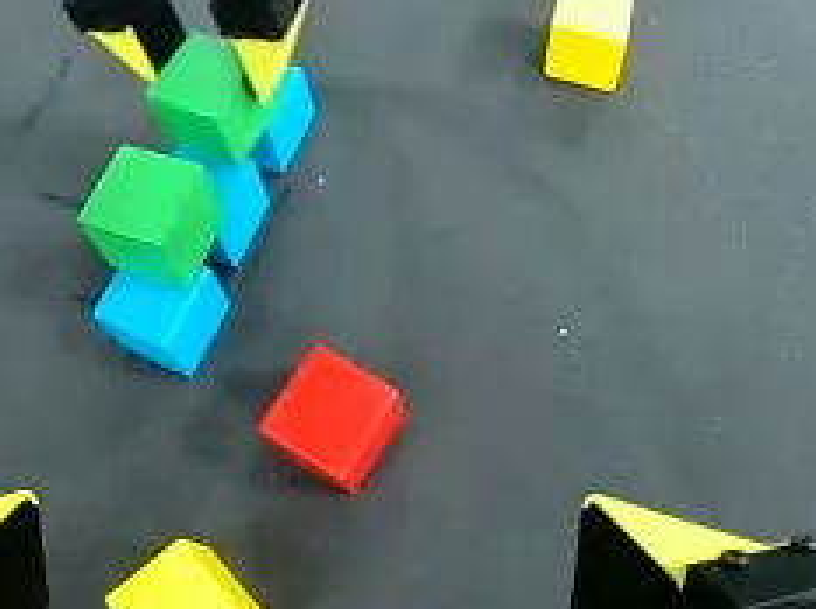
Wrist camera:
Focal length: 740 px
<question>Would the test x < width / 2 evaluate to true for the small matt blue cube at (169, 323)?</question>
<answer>yes</answer>
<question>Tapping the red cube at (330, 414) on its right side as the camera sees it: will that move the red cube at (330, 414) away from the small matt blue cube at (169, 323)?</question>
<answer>no</answer>
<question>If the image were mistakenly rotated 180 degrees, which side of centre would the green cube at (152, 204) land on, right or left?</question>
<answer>right</answer>
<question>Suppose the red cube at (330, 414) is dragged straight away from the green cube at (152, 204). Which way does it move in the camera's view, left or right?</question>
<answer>right</answer>
